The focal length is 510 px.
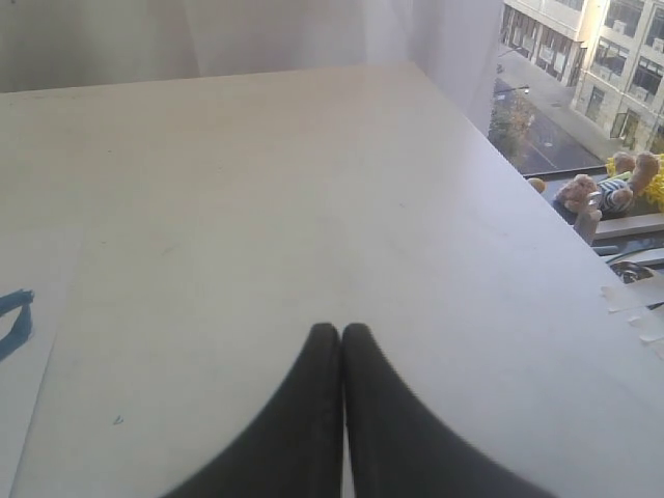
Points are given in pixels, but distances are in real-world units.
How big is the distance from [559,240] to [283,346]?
0.238 m

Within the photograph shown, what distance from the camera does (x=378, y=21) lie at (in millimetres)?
761

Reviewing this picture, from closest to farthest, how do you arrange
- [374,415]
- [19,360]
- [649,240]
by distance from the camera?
[374,415] < [19,360] < [649,240]

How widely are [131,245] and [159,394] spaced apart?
151 mm

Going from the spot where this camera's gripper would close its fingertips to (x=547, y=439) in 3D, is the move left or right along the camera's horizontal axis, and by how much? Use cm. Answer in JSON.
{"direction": "right", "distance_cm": 11.1}

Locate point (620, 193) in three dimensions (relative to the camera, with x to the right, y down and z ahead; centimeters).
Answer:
(70.8, -8.0, 126.0)

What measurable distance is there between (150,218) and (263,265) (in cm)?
11.9

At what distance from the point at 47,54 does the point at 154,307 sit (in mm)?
534

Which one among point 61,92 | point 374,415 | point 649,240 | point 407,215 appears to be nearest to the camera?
point 374,415

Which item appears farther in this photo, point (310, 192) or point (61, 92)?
point (61, 92)

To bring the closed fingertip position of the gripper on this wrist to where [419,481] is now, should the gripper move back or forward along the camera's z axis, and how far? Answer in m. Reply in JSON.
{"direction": "back", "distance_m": 0.059}

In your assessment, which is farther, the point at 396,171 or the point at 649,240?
the point at 649,240

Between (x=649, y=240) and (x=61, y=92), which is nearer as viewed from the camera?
(x=61, y=92)

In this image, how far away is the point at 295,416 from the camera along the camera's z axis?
80mm

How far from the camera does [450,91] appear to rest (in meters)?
0.846

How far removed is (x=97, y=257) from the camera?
39.4 cm

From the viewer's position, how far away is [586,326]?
13.13 inches

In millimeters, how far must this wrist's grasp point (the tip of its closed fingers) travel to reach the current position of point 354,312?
226

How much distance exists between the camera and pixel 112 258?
393mm

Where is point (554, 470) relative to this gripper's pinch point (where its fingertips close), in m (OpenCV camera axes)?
(0.109, 0.087, 0.136)

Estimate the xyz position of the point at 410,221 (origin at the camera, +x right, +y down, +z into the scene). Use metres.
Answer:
(0.067, -0.004, 0.432)

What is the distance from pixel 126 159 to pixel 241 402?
32.7cm

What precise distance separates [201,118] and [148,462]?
0.427 m

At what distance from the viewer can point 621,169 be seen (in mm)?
1458

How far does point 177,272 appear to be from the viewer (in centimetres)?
38.0

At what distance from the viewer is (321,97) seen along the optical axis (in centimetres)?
65.6

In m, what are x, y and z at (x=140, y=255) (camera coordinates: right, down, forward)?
(-0.147, 0.023, 0.396)
